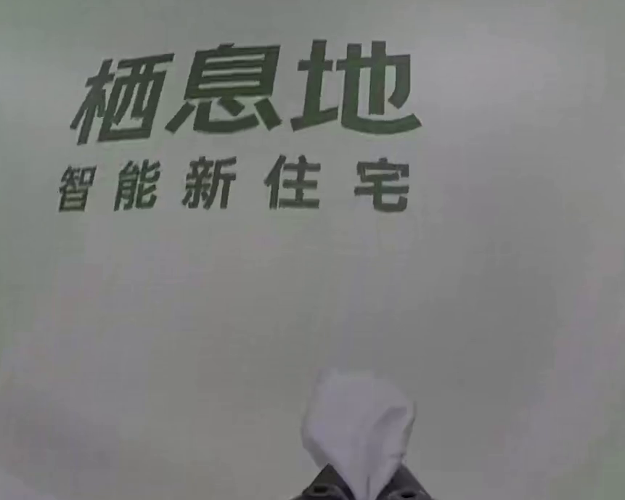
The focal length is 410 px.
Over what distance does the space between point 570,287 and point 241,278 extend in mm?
237

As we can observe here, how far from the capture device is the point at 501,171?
0.282 m

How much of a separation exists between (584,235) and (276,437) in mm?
268

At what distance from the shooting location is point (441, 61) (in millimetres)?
308

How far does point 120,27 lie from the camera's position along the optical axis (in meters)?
0.360

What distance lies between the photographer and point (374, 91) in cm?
30.8

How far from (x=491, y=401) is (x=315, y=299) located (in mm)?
140

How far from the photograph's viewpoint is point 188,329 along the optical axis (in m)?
0.283

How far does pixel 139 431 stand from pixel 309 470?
128 mm

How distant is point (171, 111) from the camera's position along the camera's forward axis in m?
0.326

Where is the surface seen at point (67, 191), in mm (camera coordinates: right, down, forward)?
(-215, -54, 322)

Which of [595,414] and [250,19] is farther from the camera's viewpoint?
[250,19]

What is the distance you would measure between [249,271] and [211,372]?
0.075 m

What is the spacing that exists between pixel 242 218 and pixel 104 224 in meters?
0.118

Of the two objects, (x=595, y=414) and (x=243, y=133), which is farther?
(x=243, y=133)

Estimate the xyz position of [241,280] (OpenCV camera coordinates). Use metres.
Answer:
(-0.050, 0.021, 0.286)

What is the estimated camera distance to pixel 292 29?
1.087ft

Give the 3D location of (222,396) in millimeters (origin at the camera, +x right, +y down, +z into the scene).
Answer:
(-64, 99, 269)

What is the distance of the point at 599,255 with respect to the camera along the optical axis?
0.846ft

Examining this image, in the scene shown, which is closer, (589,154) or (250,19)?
(589,154)

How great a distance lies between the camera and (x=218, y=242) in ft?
0.965
